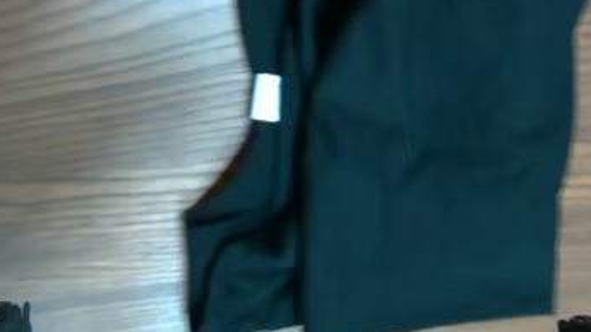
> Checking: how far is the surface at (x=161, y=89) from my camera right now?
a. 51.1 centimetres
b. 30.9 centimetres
b
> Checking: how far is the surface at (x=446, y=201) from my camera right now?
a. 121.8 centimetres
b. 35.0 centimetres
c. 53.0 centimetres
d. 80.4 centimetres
b
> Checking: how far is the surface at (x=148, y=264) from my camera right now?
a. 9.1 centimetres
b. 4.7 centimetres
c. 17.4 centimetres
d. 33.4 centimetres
d
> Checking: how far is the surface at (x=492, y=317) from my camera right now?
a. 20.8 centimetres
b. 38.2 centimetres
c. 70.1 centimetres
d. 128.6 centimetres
b
